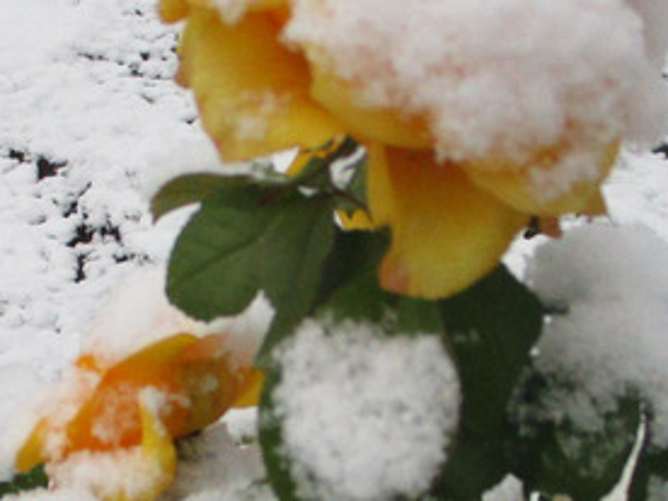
Tell me the distance from the camera to the yellow petal at (x=250, y=85).
Options: 0.218 m | 0.121 m
=> 0.218 m
Where along the depth axis is the green leaf at (x=487, y=378), counting from the camera?
Options: 0.233 m | 0.337 m
=> 0.233 m
